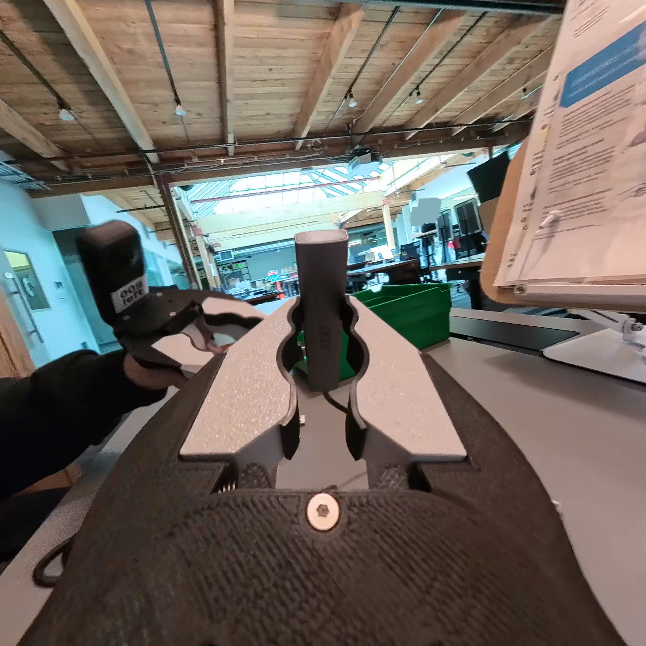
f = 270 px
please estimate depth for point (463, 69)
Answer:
4.27 m
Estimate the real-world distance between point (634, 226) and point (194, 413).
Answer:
0.37 m
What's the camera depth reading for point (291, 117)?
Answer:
4.51 m
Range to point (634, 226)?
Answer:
0.24 m
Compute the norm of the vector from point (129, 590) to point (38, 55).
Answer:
4.55 m
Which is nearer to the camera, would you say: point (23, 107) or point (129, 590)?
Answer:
point (129, 590)
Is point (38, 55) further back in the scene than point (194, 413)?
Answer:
yes
